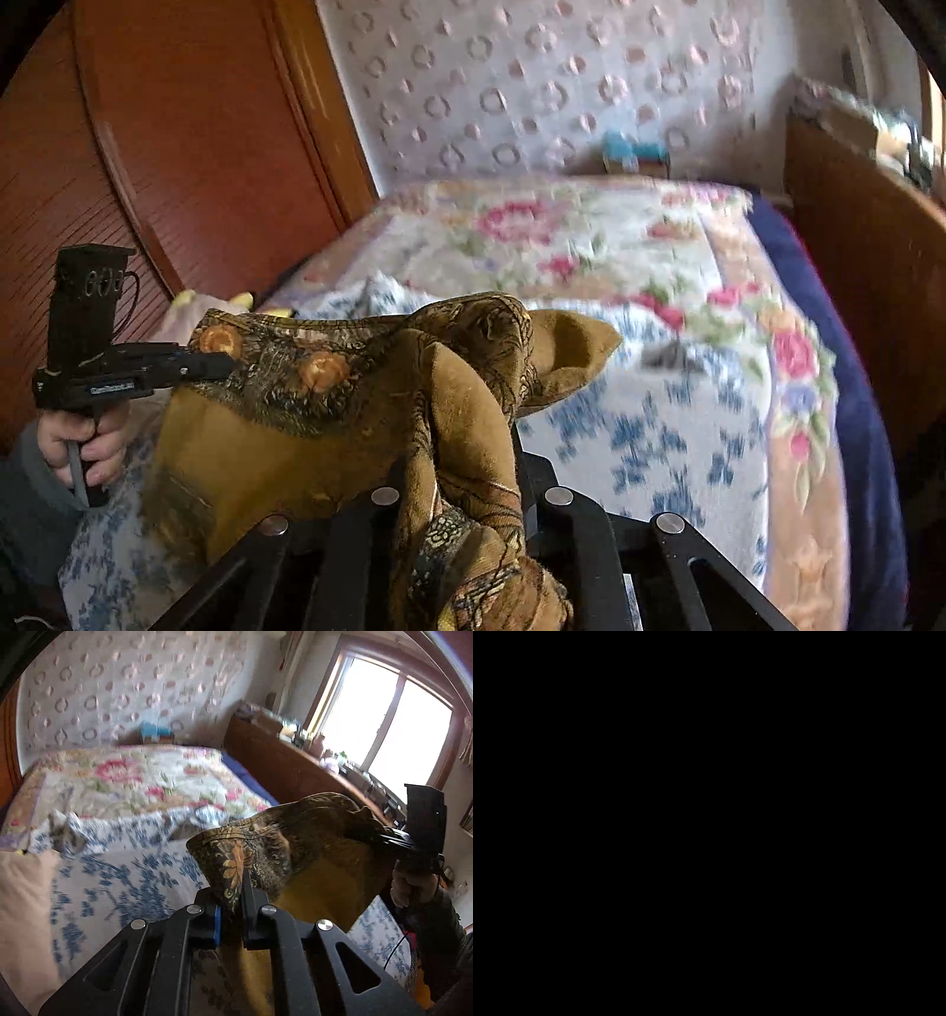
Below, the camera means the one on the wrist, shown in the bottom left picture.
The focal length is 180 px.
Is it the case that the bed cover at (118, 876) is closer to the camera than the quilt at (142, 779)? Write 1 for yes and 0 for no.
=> 1
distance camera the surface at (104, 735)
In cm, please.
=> Approximately 124.6 cm
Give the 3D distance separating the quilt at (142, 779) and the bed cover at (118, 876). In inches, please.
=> Approximately 28.9 in
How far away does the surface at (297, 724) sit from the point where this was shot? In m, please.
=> Approximately 1.612 m
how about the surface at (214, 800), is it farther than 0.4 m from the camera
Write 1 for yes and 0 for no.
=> 1
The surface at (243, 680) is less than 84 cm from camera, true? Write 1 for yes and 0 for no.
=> 0
